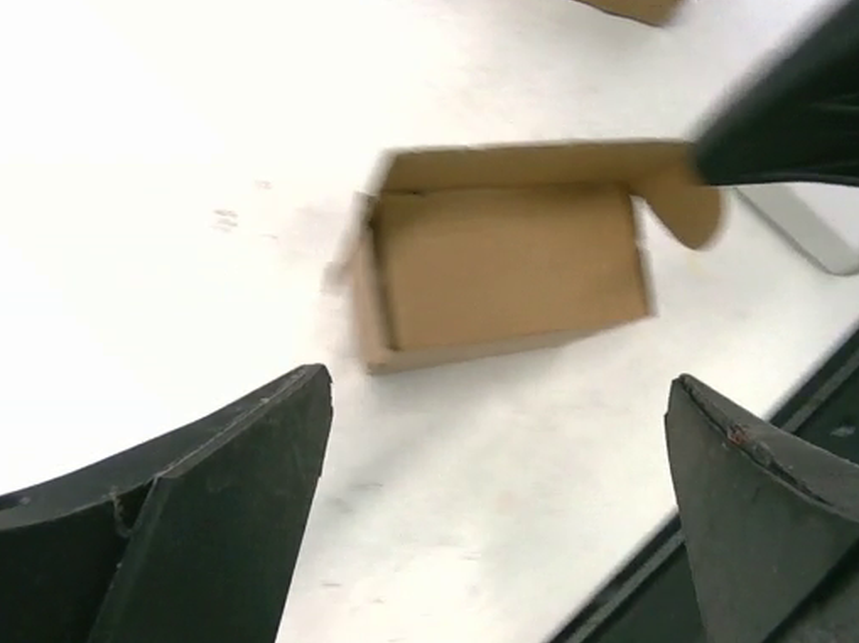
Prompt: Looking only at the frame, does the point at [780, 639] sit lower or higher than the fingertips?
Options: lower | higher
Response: lower

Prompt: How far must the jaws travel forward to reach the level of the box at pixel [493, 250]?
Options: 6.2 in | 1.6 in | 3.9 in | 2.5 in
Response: 3.9 in

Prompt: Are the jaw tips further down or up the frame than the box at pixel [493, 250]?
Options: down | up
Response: down

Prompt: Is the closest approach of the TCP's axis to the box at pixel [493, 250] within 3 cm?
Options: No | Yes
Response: No

